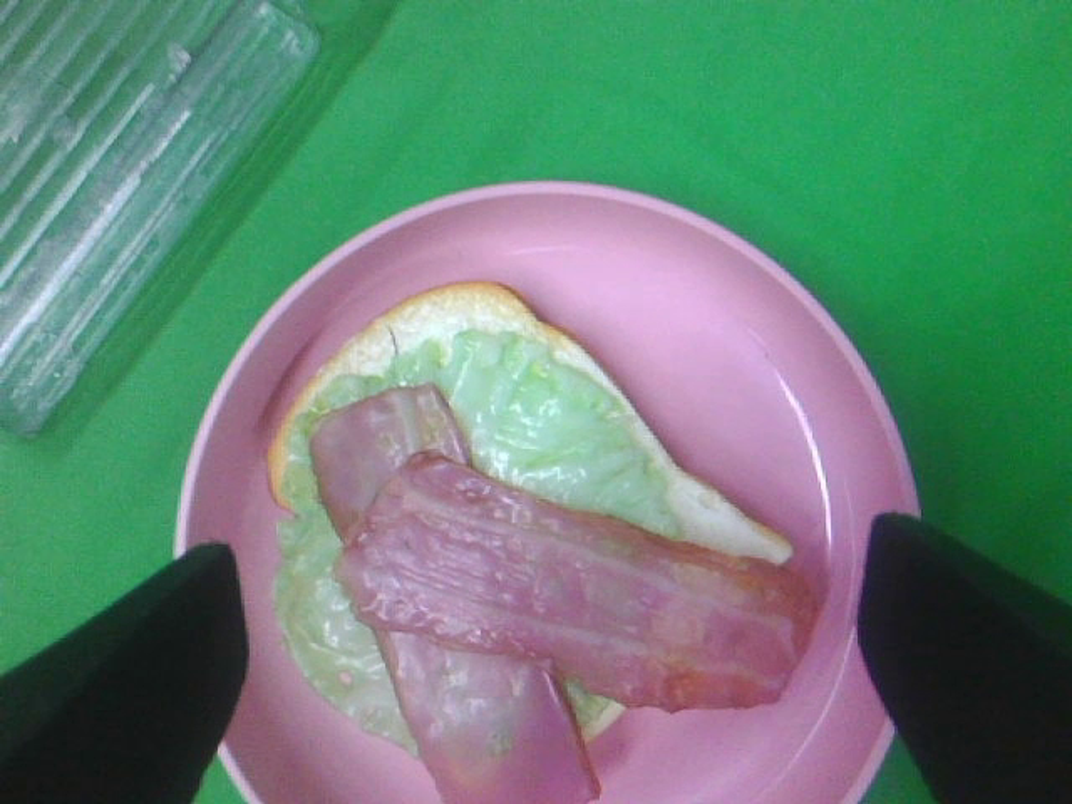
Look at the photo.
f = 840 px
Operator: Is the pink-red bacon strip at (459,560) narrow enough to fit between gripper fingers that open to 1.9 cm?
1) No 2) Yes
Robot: 1
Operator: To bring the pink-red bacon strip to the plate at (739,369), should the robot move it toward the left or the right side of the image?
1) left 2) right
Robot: 2
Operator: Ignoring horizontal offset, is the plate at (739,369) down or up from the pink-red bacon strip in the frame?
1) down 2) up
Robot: 2
